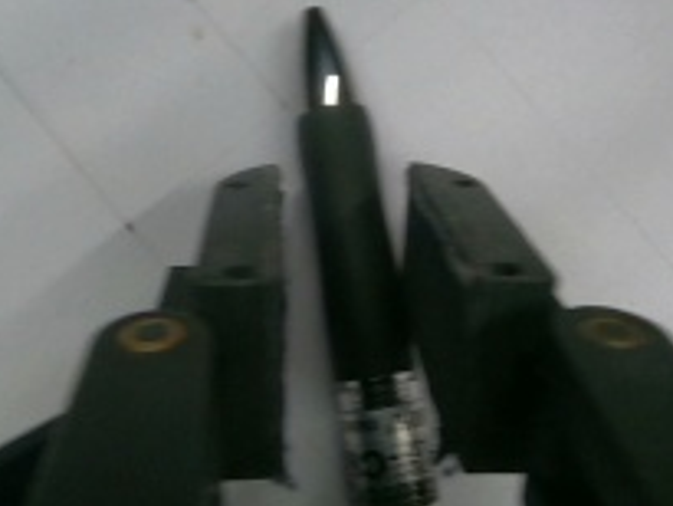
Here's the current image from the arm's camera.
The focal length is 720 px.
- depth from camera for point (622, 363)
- about 0.068 meters
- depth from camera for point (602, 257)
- about 0.111 meters
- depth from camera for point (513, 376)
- about 0.076 meters
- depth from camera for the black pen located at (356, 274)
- about 0.097 meters
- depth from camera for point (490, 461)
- about 0.079 meters
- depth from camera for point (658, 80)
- about 0.115 meters
